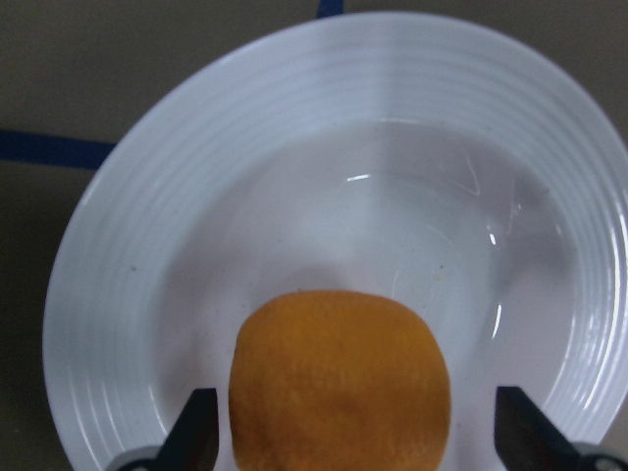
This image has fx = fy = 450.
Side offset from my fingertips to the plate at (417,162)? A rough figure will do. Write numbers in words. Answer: Right: two centimetres
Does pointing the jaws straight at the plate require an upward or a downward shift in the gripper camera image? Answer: Up
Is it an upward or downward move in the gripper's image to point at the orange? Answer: Up
